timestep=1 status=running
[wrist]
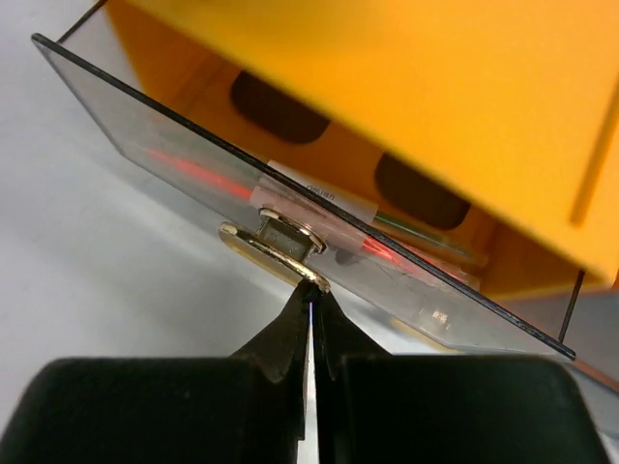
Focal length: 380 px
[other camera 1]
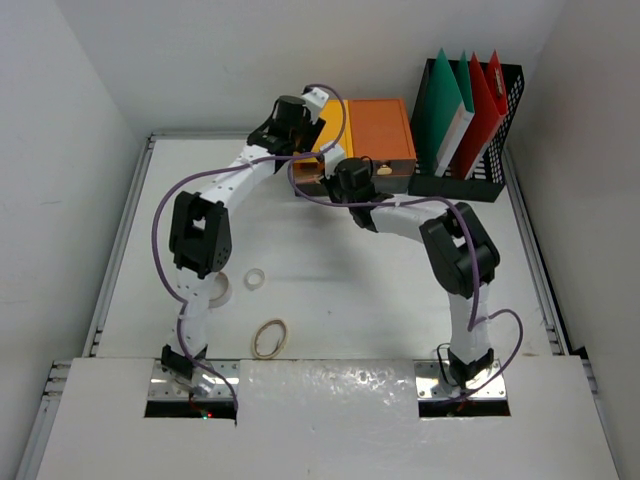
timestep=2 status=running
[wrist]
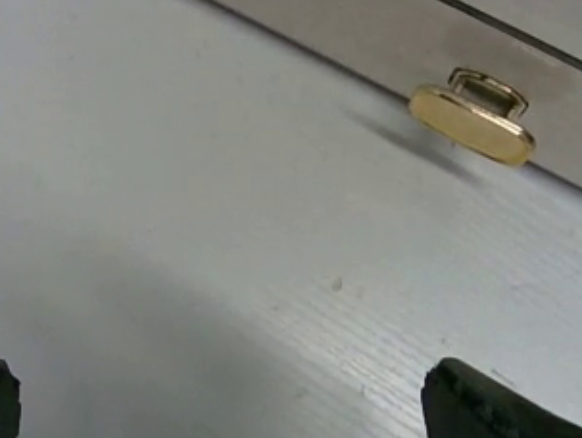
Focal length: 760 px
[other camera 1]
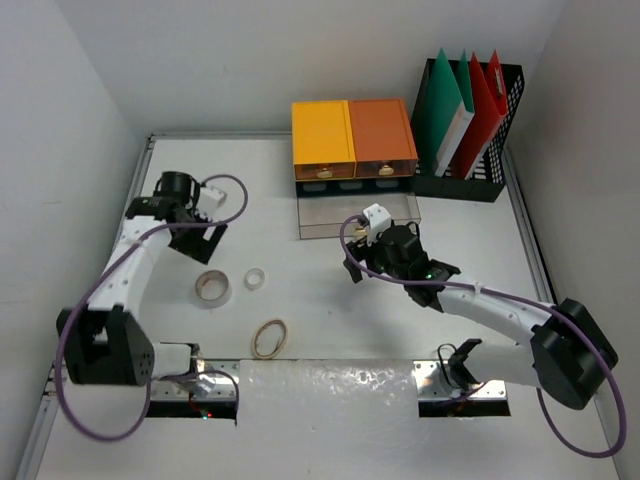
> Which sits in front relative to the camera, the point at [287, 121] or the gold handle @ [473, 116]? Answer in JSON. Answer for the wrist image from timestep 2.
{"estimate": "gold handle @ [473, 116]"}
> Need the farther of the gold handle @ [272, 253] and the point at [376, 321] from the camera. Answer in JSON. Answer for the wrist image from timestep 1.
{"estimate": "point at [376, 321]"}
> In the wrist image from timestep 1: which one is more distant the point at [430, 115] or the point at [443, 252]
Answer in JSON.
{"estimate": "point at [443, 252]"}
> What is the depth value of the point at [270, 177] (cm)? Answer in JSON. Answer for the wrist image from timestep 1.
{"estimate_cm": 12.3}
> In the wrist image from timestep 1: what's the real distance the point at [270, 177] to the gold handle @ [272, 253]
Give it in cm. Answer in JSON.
{"estimate_cm": 2.7}
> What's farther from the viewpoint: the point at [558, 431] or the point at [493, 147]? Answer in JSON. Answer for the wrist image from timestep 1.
{"estimate": "point at [493, 147]"}
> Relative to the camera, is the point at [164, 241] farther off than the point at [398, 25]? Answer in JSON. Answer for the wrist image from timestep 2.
{"estimate": true}
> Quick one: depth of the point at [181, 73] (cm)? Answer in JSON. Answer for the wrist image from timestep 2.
{"estimate_cm": 27.3}
